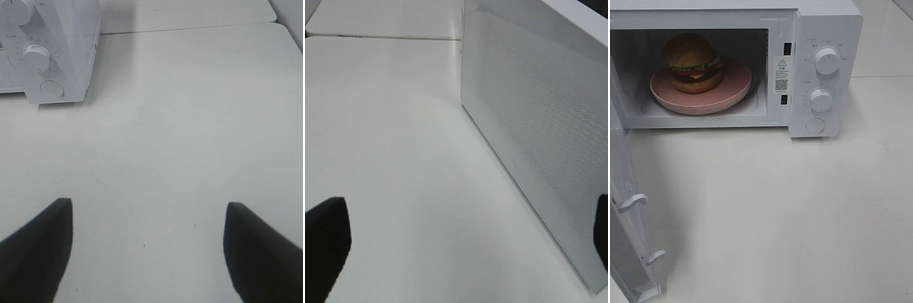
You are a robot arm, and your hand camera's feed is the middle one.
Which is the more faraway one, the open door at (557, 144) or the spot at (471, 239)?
the spot at (471, 239)
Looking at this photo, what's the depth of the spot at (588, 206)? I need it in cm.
23.2 cm
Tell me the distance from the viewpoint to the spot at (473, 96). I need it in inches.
14.1 in
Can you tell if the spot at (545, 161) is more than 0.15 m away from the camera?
yes
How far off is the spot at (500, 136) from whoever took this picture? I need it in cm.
32.6 cm
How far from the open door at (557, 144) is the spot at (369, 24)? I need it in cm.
36.7 cm
